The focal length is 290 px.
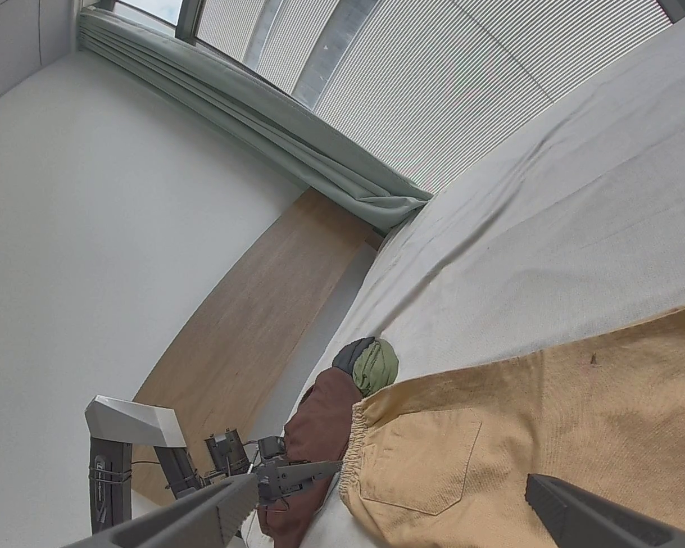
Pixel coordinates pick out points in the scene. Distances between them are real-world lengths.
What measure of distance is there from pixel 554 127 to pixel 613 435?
796 mm

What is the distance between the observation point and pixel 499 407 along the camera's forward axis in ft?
0.806

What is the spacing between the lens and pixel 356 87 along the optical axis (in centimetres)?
116.6

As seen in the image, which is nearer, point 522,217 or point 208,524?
point 208,524

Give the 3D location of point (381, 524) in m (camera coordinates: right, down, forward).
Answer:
(0.032, 0.254, 0.228)

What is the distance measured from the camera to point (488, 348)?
33.6 centimetres

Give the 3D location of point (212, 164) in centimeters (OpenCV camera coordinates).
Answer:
(-64.2, -54.7, 139.2)

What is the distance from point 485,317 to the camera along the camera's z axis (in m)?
0.385

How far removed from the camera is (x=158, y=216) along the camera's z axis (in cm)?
116.6

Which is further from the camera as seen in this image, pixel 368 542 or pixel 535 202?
pixel 535 202

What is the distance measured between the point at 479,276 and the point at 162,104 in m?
1.869

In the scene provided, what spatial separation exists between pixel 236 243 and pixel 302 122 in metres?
0.598

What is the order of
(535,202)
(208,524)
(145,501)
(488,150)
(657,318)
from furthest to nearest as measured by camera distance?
1. (488,150)
2. (145,501)
3. (535,202)
4. (657,318)
5. (208,524)

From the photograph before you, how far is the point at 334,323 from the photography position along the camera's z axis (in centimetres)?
121.4

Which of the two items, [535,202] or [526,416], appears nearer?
[526,416]

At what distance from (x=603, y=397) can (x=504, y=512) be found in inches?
5.00

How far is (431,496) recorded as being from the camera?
0.216 meters

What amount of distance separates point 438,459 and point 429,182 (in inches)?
49.66

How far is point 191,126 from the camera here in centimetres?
145.6

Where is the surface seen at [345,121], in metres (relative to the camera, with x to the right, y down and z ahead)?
(-0.003, -0.687, 1.280)

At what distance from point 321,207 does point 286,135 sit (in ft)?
1.253

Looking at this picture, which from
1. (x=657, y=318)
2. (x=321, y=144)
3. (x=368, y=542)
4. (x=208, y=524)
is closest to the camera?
(x=208, y=524)

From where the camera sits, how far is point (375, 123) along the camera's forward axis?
1234mm
